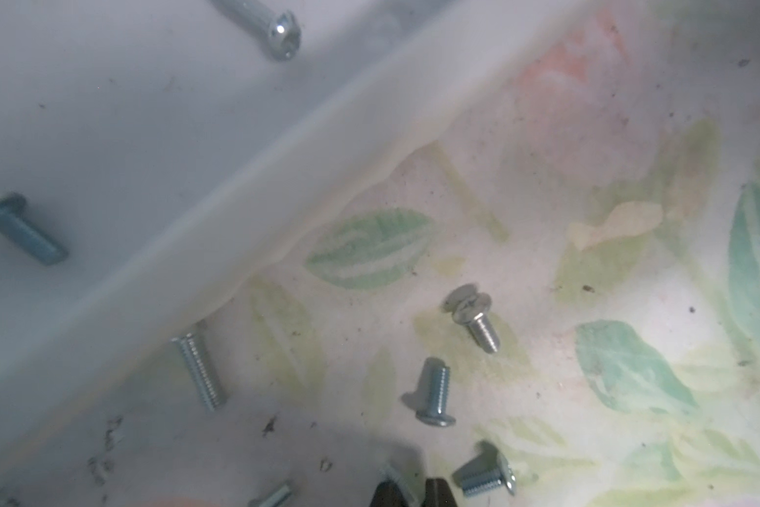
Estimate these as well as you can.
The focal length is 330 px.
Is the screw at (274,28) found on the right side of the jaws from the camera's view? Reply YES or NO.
NO
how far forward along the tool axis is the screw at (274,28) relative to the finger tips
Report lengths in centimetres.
The axial distance from the jaws to the screw at (274,28) is 3.6 centimetres.
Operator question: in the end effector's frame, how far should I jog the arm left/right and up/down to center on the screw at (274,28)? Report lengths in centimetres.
Aligning the claw with the screw at (274,28) in gripper coordinates takes 3.3 centimetres to the left and 10.6 centimetres up.
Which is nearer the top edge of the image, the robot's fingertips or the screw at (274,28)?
The screw at (274,28) is nearer the top of the image than the robot's fingertips.
